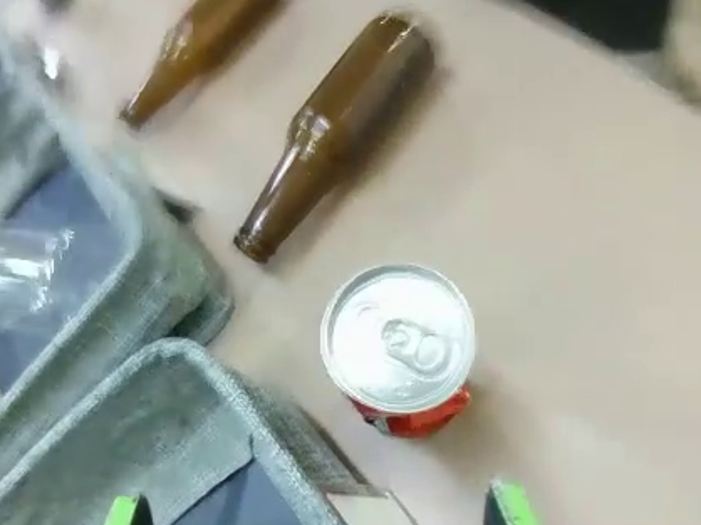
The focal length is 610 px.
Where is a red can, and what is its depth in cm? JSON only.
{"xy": [398, 348], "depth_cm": 20.6}
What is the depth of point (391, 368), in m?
0.205
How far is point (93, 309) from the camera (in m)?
0.308
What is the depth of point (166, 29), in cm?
54.5
